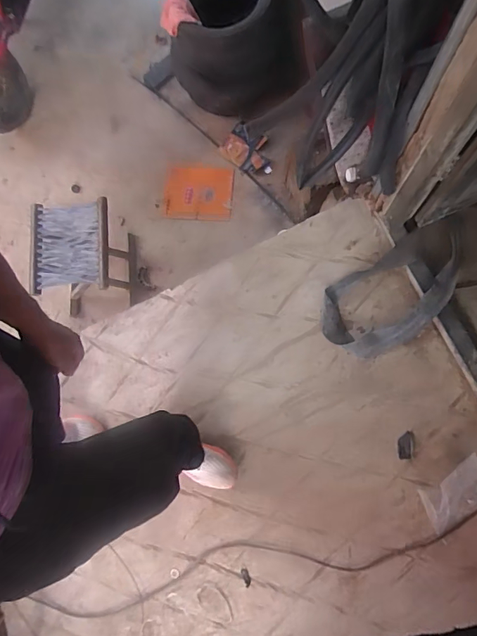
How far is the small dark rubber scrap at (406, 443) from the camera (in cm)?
109.7
